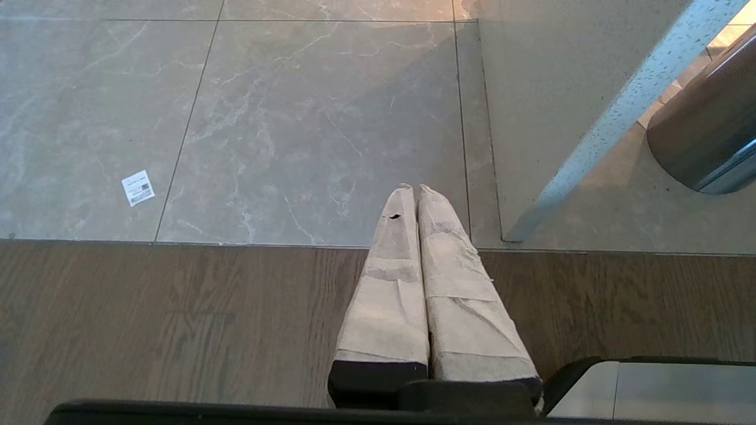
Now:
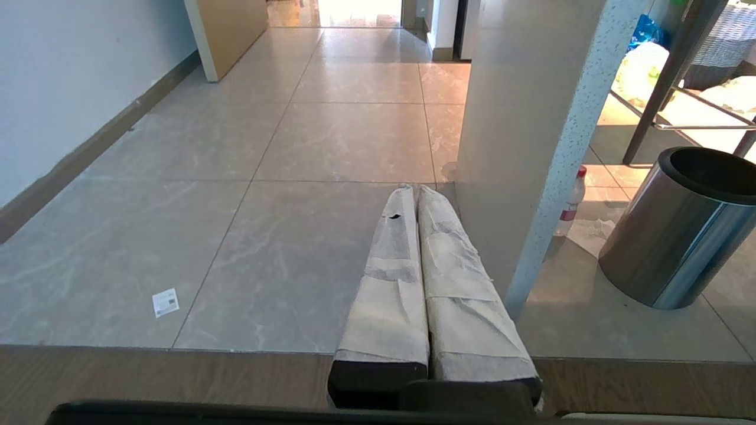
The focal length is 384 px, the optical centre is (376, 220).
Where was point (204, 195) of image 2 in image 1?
[161, 43]
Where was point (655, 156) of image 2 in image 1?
out of view
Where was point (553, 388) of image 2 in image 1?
[569, 284]
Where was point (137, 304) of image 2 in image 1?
[106, 190]
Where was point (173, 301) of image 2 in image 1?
[147, 186]
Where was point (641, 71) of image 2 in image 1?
out of view
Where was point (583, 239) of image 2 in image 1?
hidden
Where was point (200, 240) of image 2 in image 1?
[166, 107]
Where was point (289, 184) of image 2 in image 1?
[267, 25]
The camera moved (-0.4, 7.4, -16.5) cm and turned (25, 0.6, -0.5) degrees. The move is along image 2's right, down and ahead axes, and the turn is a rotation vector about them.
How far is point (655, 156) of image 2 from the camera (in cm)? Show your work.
In image 1: out of view, so can't triangulate
Depth ≈ 139.9 cm
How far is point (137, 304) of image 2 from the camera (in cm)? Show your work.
In image 1: (106, 190)
Lens distortion: small
Without the rotation = (106, 190) rotated by (-25, -0.6, 0.5) degrees = (82, 362)
Disparity in y = 362 - 304 = 58 px
Pixels from centre = 362 - 220 = 142 px
Depth = (focal length · move down - pixels from centre · move ahead) / disparity = (384 · 7.4 - 142 · (-16.5)) / 58 = (2841.6 - (-2343)) / 58 = 5184.6 / 58 = 89.4 cm
